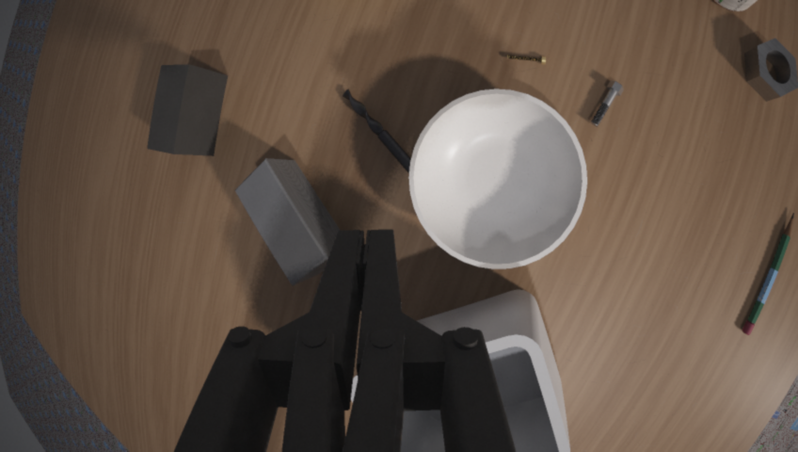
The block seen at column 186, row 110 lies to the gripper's left.
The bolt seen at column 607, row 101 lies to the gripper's right.
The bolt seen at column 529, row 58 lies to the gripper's right.
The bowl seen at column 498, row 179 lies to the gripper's right.
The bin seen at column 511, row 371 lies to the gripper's right.
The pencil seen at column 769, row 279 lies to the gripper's right.
